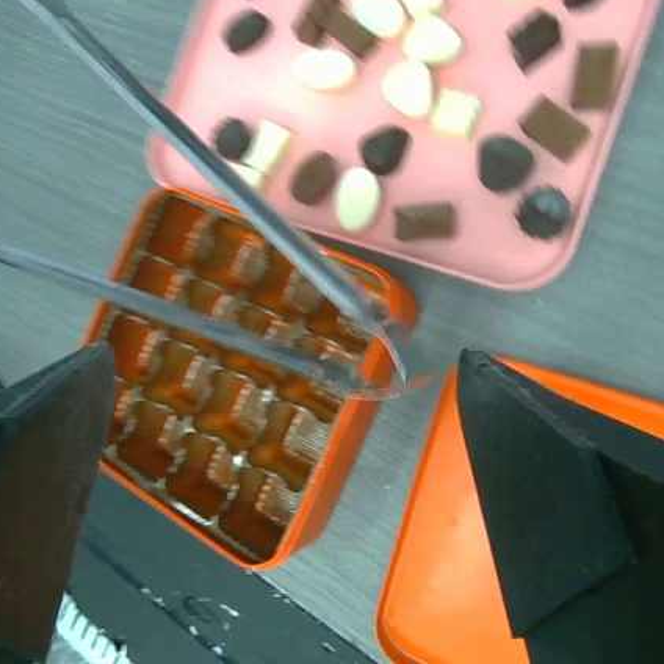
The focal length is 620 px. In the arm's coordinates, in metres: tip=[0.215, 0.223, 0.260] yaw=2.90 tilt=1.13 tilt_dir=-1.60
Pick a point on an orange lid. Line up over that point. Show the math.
Orange lid: at (440, 616)
Spot straight below the gripper: (451, 394)
Offset right in the picture ≈ -0.013 m
Offset up in the picture ≈ -0.125 m
Picture right, in the arm's axes = (cos(yaw), sin(yaw)) = (cos(2.90), sin(2.90)) = (-0.971, 0.239)
Picture up, in the arm's axes = (-sin(yaw), cos(yaw)) = (-0.239, -0.971)
Move = offset right * picture right + offset up * picture up = -0.013 * (-0.971, 0.239) + (-0.125) * (-0.239, -0.971) = (0.042, 0.118) m
Target = tip + move = (0.215, 0.223) + (0.042, 0.118) = (0.257, 0.341) m
Distance to move = sqrt(0.042^2 + 0.118^2) = 0.125 m
Lined up before the move (within 0.02 m)? 0.125 >= 0.02, so no
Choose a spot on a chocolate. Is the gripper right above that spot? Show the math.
Chocolate: at (548, 124)
Spot straight below the gripper: (451, 394)
Offset right in the picture ≈ 0.066 m
Offset up in the picture ≈ 0.151 m
Picture right, in the arm's axes = (cos(yaw), sin(yaw)) = (cos(2.90), sin(2.90)) = (-0.971, 0.239)
Picture up, in the arm's axes = (-sin(yaw), cos(yaw)) = (-0.239, -0.971)
Move = offset right * picture right + offset up * picture up = 0.066 * (-0.971, 0.239) + 0.151 * (-0.239, -0.971) = (-0.100, -0.131) m
Target = tip + move = (0.215, 0.223) + (-0.100, -0.131) = (0.115, 0.092) m
Distance to move = sqrt((-0.100)^2 + (-0.131)^2) = 0.165 m
Lined up (within 0.02 m)? 0.165 >= 0.02, so no
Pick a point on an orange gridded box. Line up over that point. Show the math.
Orange gridded box: at (235, 445)
Spot straight below the gripper: (451, 394)
Offset right in the picture ≈ -0.139 m
Offset up in the picture ≈ -0.032 m
Picture right, in the arm's axes = (cos(yaw), sin(yaw)) = (cos(2.90), sin(2.90)) = (-0.971, 0.239)
Picture up, in the arm's axes = (-sin(yaw), cos(yaw)) = (-0.239, -0.971)
Move = offset right * picture right + offset up * picture up = -0.139 * (-0.971, 0.239) + (-0.032) * (-0.239, -0.971) = (0.143, -0.002) m
Target = tip + move = (0.215, 0.223) + (0.143, -0.002) = (0.358, 0.221) m
Distance to move = sqrt(0.143^2 + (-0.002)^2) = 0.143 m
Lined up before the move (within 0.02 m)? 0.143 >= 0.02, so no
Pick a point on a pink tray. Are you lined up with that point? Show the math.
Pink tray: at (252, 85)
Spot straight below the gripper: (451, 394)
Offset right in the picture ≈ -0.129 m
Offset up in the picture ≈ 0.224 m
Picture right, in the arm's axes = (cos(yaw), sin(yaw)) = (cos(2.90), sin(2.90)) = (-0.971, 0.239)
Picture up, in the arm's axes = (-sin(yaw), cos(yaw)) = (-0.239, -0.971)
Move = offset right * picture right + offset up * picture up = -0.129 * (-0.971, 0.239) + 0.224 * (-0.239, -0.971) = (0.072, -0.248) m
Target = tip + move = (0.215, 0.223) + (0.072, -0.248) = (0.287, -0.025) m
Distance to move = sqrt(0.072^2 + (-0.248)^2) = 0.258 m
Lined up (within 0.02 m)? 0.258 >= 0.02, so no
